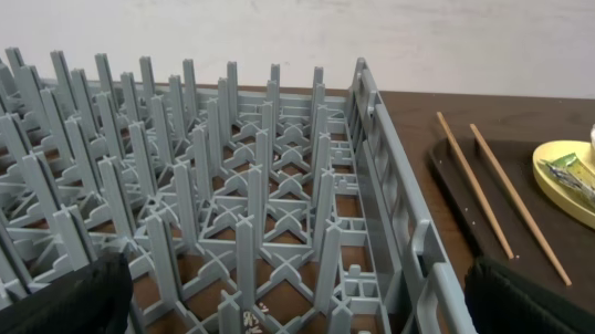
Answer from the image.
### Which side is the wooden chopstick near (530, 221) on compared to the grey dish rack near (80, 156) in the image, right or left?
right

### In screen terms, is the grey dish rack near (80, 156) up or down from the wooden chopstick near (530, 221)?
up

